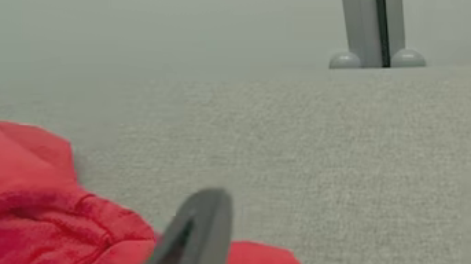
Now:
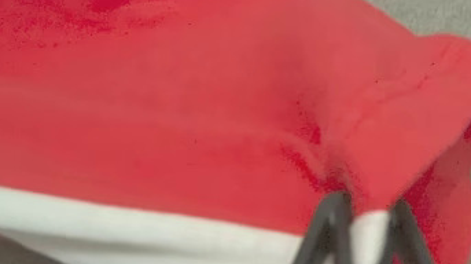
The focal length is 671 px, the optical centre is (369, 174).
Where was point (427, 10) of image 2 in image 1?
[369, 90]
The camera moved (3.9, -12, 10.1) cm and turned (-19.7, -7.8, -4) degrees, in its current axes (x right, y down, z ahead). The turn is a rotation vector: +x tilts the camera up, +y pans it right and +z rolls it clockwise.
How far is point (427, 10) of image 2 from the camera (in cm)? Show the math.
Match in image 1: (369, 90)
Lens distortion: small
With the camera's turn undone = (369, 90) rotated by (19.7, 7.8, 4) degrees = (482, -164)
Disparity in y = -164 - 10 = -174 px
Pixels from centre = -164 - 174 = -338 px
Depth = (focal length * move down - pixels from centre * move ahead) / disparity = (671 * (-12) - (-338) * 10.1) / (-174) = (-8052 - (-3413.8)) / (-174) = -4638.2 / (-174) = 26.7 cm
